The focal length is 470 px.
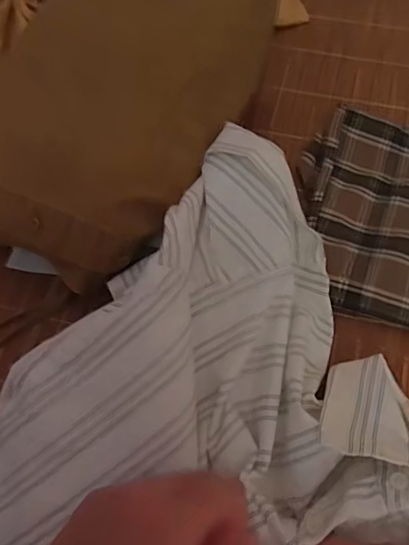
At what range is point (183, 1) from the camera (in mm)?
393

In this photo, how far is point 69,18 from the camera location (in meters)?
0.423

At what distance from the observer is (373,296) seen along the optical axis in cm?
39.0

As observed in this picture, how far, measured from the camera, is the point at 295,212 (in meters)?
0.371

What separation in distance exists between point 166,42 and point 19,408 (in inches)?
11.75

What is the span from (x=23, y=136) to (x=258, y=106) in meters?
0.246

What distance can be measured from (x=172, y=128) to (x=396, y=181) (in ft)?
0.731

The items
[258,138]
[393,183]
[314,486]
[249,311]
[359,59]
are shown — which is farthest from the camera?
[359,59]

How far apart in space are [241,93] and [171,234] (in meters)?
0.167

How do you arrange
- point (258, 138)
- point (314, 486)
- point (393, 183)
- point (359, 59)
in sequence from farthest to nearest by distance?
point (359, 59), point (393, 183), point (258, 138), point (314, 486)

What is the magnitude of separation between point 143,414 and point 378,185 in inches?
12.04

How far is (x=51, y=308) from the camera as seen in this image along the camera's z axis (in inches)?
17.26

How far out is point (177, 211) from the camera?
34.4cm

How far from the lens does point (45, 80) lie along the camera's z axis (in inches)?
15.61

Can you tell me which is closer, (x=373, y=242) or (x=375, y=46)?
(x=373, y=242)

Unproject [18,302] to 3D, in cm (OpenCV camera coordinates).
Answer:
(-16.6, 2.8, 43.5)

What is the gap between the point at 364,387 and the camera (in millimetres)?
335

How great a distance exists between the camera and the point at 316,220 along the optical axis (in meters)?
0.438

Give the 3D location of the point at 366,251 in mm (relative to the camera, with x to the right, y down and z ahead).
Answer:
(143, -18, 409)

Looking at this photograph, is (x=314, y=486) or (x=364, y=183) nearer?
(x=314, y=486)

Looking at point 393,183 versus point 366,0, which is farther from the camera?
point 366,0

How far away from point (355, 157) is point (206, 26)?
0.614 feet

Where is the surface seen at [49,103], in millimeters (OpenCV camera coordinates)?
(-120, -131, 385)
